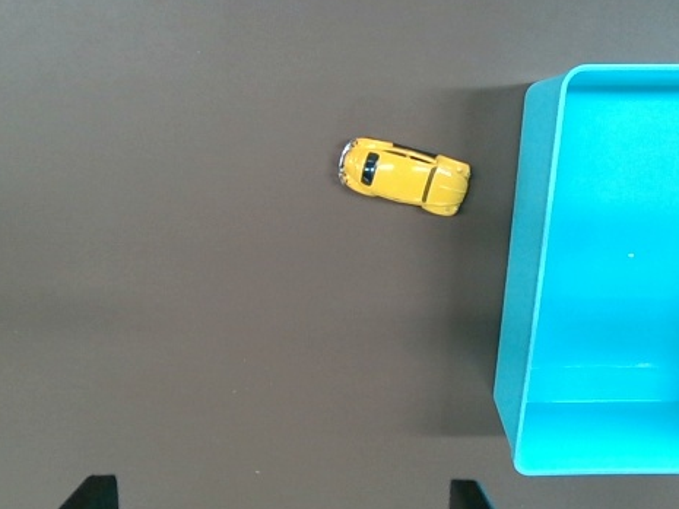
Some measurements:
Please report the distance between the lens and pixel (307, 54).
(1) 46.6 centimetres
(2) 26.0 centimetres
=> 1
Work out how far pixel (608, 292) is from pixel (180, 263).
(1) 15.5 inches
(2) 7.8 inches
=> 1
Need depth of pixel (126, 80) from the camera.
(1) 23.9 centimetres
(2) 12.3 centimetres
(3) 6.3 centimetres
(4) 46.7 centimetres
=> 4
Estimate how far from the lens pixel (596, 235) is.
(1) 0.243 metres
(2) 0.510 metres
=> 2
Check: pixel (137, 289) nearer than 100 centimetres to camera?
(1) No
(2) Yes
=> 2
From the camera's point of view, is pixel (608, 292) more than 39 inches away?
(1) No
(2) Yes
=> 1
